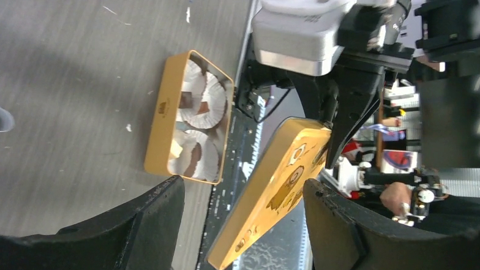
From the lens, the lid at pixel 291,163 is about 7 in away.
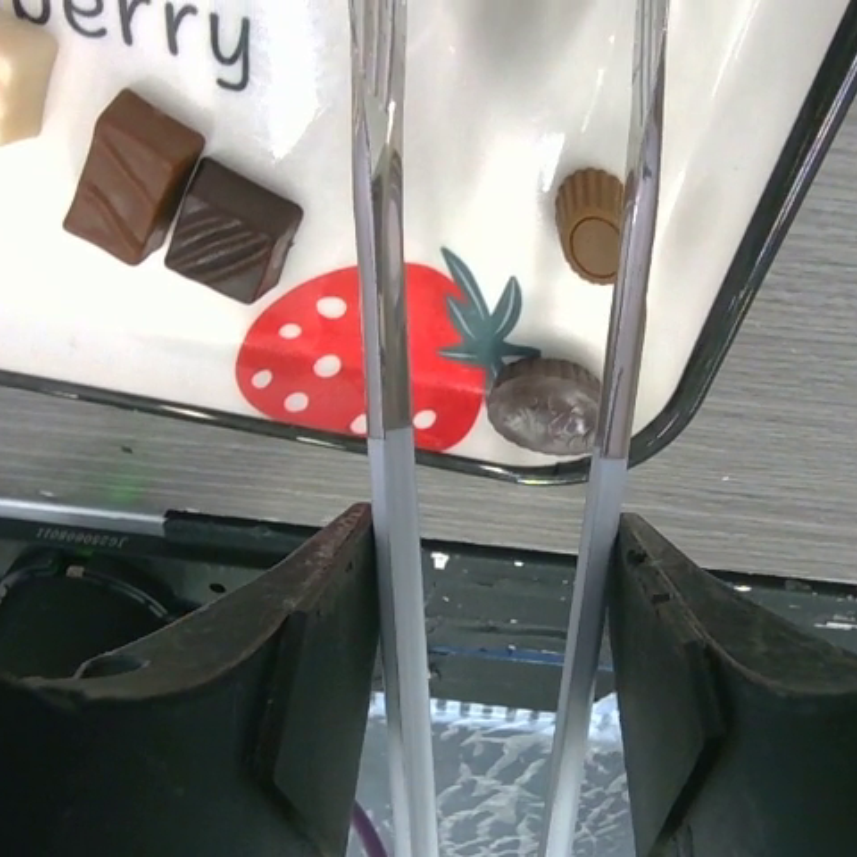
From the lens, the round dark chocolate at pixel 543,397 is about 8 in away.
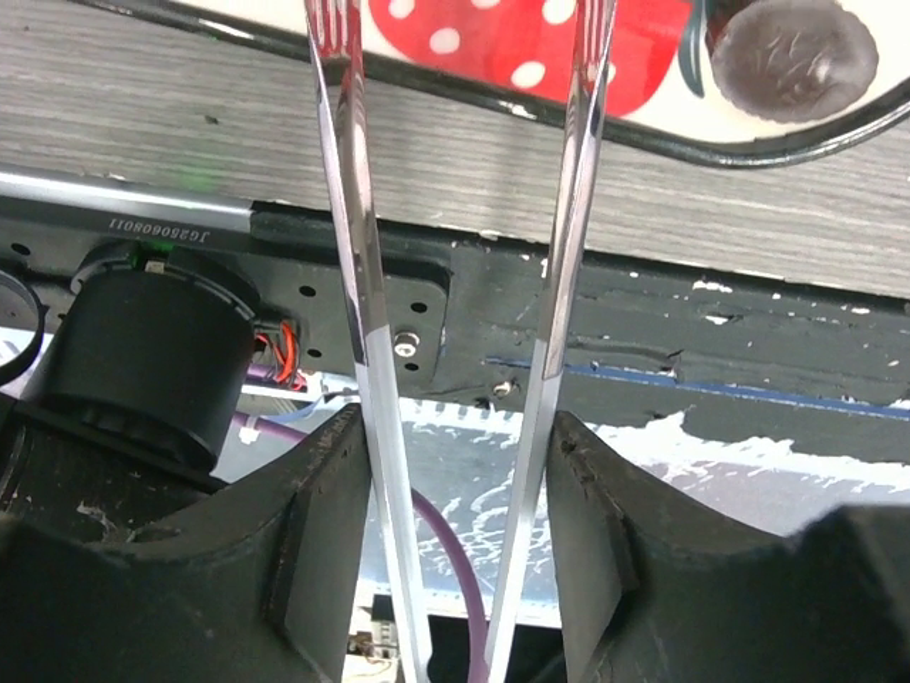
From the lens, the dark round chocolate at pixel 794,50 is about 5 in away.
